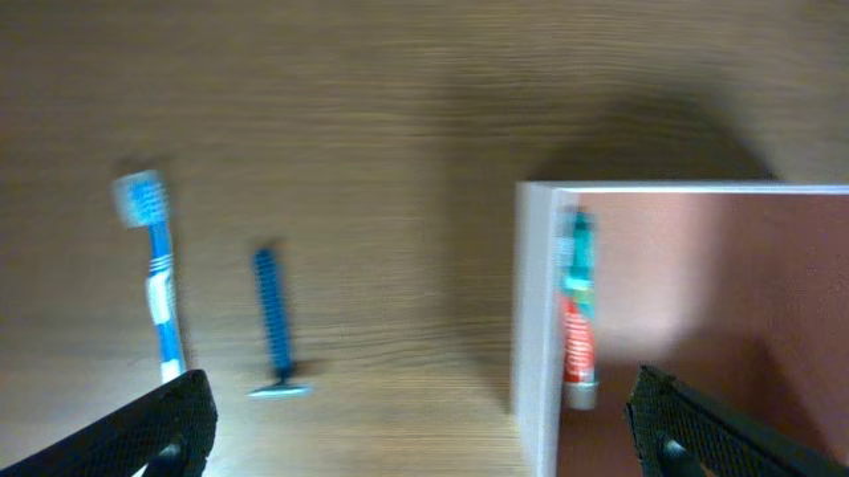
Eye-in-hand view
I want to know the distance between the gripper fingertips and the toothpaste tube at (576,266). Answer in cm. No need to be exact.
24 cm.

how far the toothbrush at (139,187) from gripper fingers
Answer in cm. No need to be exact.
31 cm.

